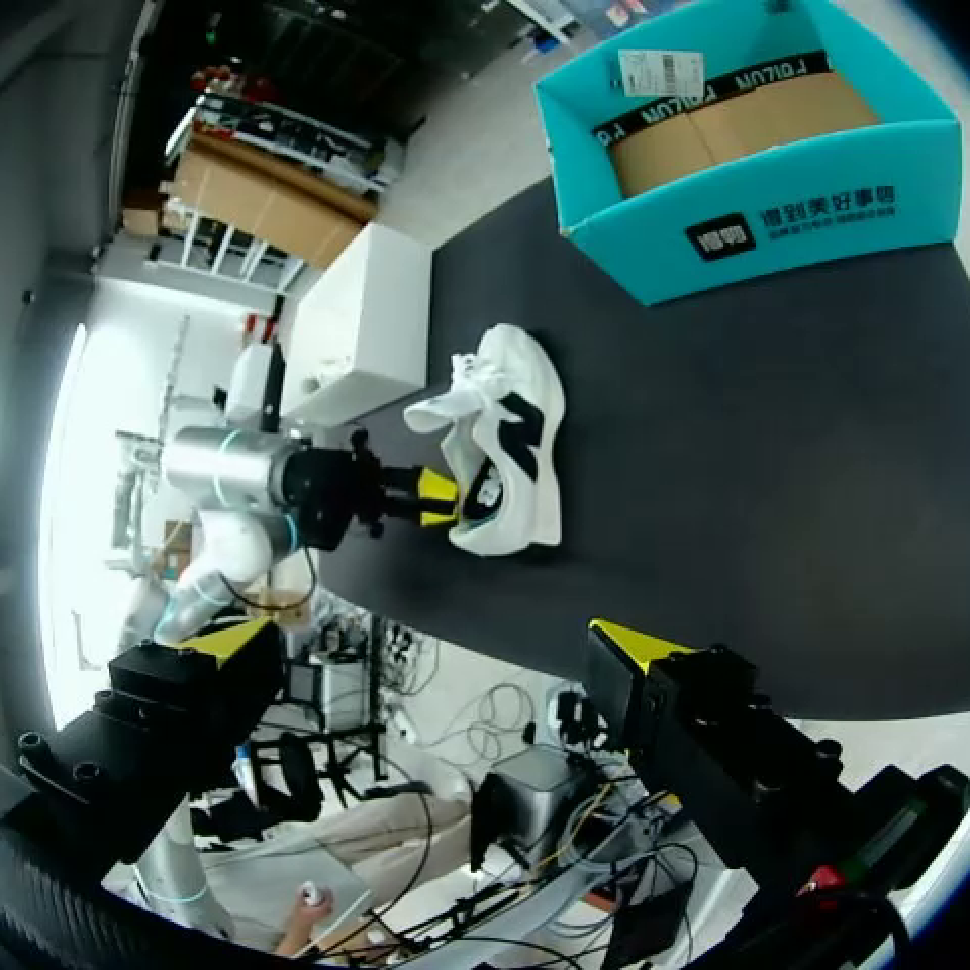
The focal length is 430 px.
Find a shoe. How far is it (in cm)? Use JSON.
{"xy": [506, 455], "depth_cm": 44.7}
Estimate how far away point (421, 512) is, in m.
0.46
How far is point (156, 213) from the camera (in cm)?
331.3
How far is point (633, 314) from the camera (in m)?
0.42
